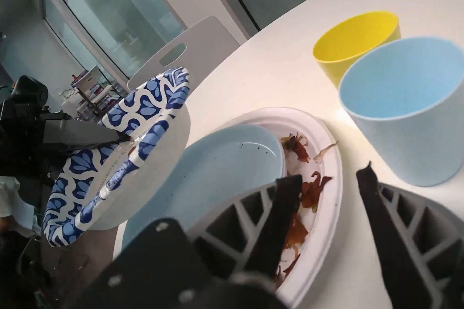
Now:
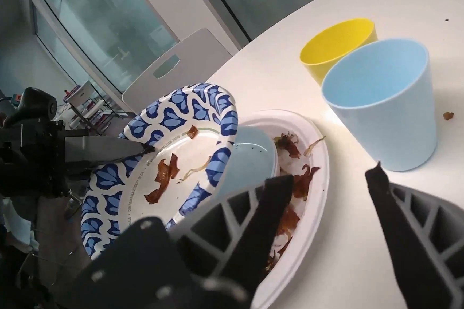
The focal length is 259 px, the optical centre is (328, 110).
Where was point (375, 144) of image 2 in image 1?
[400, 158]
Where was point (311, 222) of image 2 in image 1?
[322, 241]
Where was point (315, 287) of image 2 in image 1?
out of view
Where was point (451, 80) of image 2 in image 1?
out of view
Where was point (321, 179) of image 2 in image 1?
[333, 192]
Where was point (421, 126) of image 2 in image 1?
[452, 139]
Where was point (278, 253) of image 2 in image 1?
[284, 272]
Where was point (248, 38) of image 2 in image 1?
[257, 27]
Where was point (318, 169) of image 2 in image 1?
[329, 179]
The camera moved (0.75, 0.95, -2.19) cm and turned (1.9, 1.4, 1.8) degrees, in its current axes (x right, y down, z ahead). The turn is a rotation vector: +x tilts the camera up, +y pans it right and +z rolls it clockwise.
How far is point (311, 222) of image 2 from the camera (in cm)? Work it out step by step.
Same point in image 1: (322, 241)
Lens distortion: too large to triangulate
Depth by eye ≈ 18.3 cm
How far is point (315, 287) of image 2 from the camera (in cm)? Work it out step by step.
Same point in image 1: out of view, so can't triangulate
Depth by eye ≈ 16.6 cm
